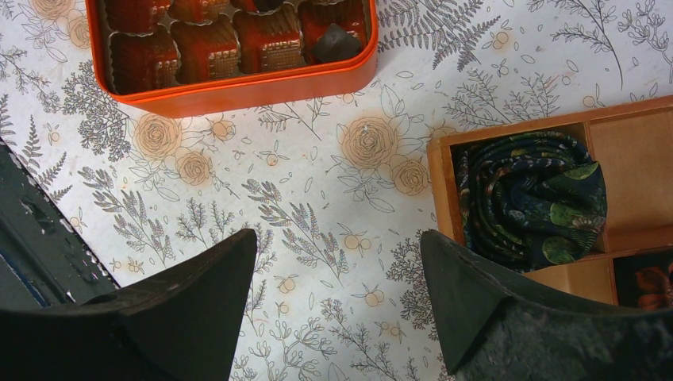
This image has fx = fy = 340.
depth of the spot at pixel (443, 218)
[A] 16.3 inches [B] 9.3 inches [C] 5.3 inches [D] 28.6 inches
[B]
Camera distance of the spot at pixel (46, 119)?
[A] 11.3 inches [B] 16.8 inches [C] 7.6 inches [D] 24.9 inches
[A]
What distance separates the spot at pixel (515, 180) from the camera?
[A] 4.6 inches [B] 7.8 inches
[B]
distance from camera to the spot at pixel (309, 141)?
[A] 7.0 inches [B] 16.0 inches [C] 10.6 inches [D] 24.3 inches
[C]
